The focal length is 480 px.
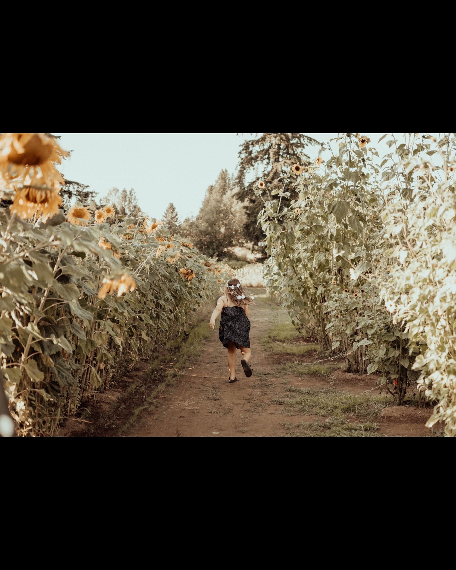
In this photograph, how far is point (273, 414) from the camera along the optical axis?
3471 mm

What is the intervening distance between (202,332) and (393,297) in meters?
4.79

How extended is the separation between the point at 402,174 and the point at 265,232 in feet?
7.29

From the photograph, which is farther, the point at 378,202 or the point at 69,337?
the point at 378,202

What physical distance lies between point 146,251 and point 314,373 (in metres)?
1.98

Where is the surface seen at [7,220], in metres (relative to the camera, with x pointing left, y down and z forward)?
(0.76, -0.22, 1.67)

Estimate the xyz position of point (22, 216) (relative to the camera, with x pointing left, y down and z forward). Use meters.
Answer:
(0.66, -0.22, 1.54)

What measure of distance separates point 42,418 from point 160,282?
7.73 ft

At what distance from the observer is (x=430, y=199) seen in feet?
6.61

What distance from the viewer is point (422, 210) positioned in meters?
2.15

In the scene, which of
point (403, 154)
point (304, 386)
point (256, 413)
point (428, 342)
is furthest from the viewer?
point (304, 386)

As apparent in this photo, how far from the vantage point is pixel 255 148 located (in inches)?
711

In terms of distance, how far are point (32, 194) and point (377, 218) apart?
127 inches

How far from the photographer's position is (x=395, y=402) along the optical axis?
3391mm

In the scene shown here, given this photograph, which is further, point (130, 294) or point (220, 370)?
point (220, 370)

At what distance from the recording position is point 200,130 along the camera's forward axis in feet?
6.91

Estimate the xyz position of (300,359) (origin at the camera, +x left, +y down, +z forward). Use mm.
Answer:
(-799, 829, 5320)

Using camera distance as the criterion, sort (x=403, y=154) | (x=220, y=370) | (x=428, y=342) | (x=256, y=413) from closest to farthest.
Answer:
(x=428, y=342) → (x=403, y=154) → (x=256, y=413) → (x=220, y=370)

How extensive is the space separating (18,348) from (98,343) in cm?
68

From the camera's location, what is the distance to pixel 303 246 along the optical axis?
4703 mm

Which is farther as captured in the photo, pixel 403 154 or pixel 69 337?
pixel 403 154

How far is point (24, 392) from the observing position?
6.81ft

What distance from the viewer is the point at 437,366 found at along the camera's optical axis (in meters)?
2.22
